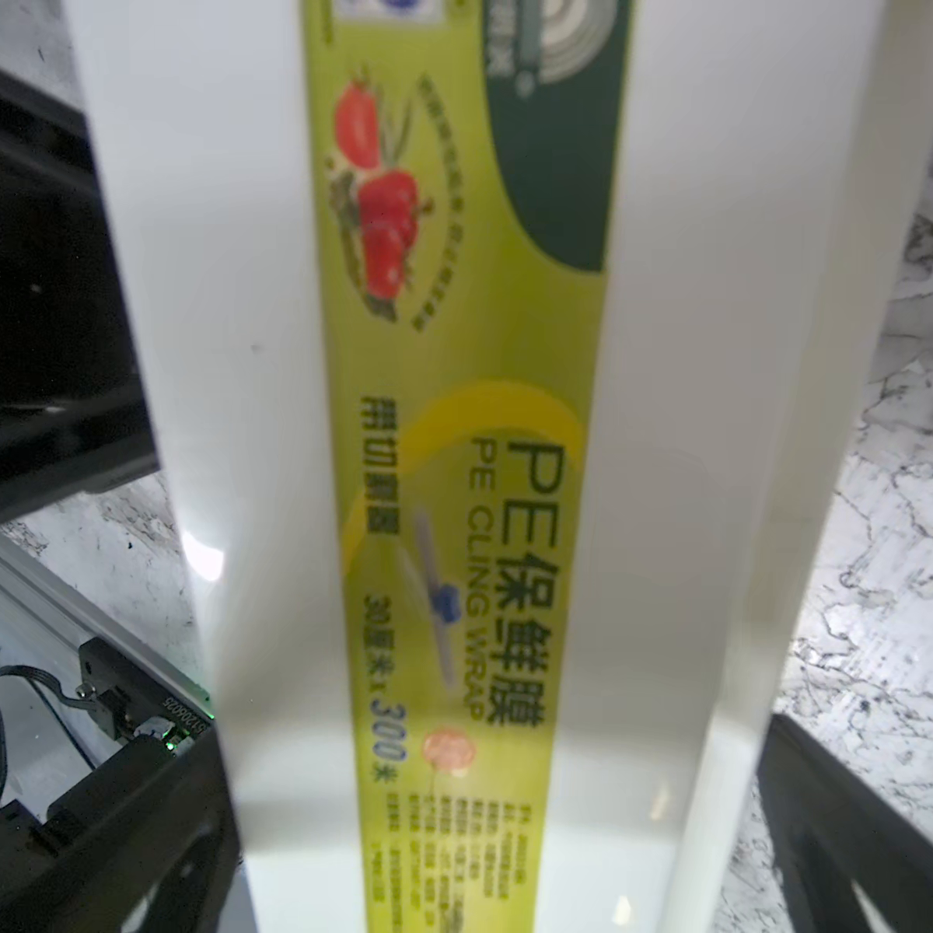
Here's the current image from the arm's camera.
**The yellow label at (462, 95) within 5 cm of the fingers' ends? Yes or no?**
No.

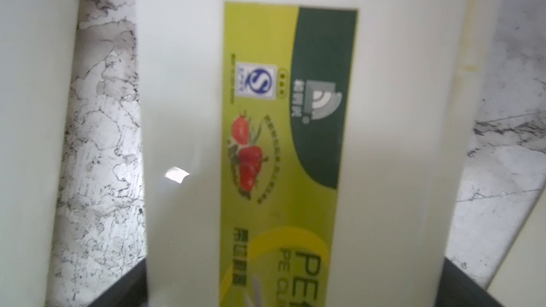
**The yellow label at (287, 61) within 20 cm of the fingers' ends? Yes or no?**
Yes.

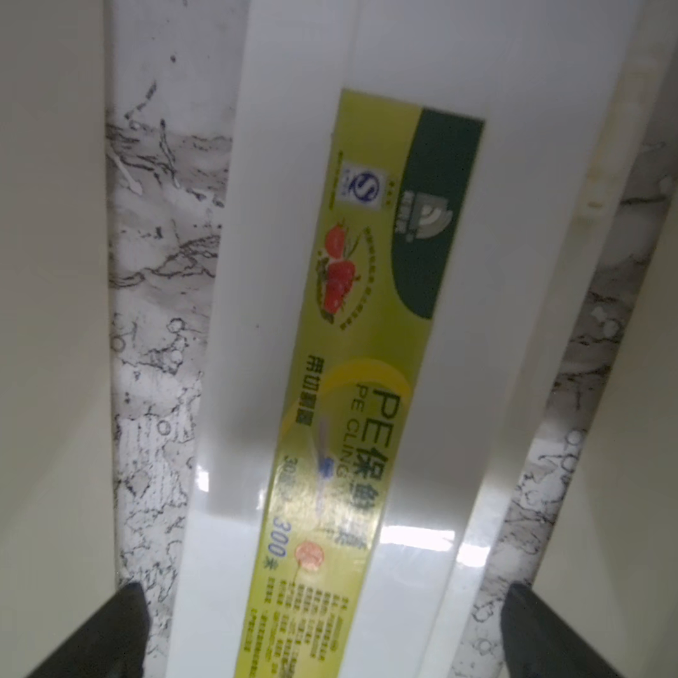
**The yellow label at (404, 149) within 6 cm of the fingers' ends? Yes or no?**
No.

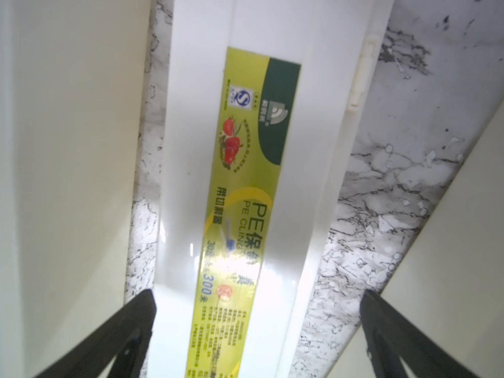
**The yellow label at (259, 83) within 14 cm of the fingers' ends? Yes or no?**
Yes.

